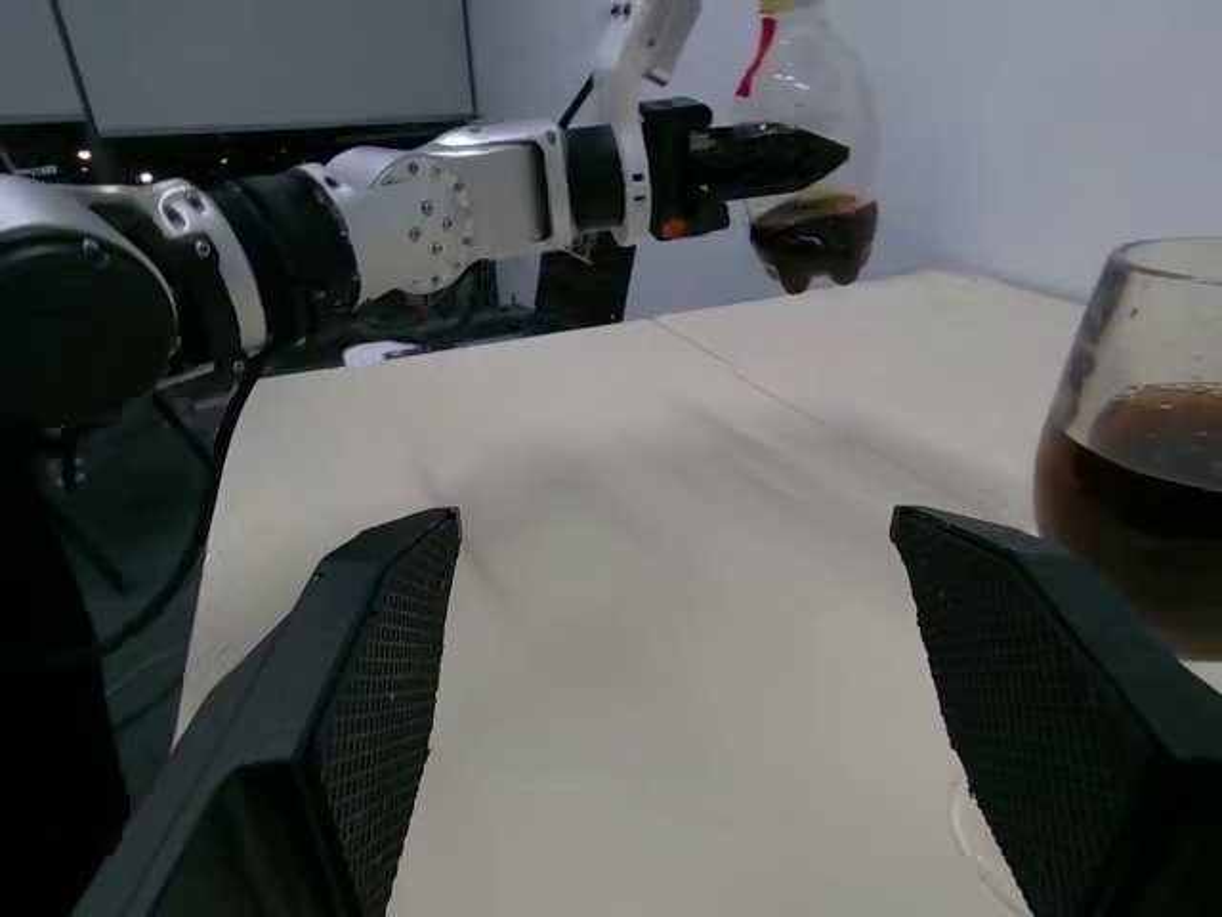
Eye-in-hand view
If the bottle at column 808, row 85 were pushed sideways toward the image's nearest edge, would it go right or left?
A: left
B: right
B

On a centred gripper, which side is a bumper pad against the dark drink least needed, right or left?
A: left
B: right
A

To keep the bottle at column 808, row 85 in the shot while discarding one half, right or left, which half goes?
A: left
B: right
A

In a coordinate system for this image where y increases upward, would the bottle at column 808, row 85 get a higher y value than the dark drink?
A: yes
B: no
A

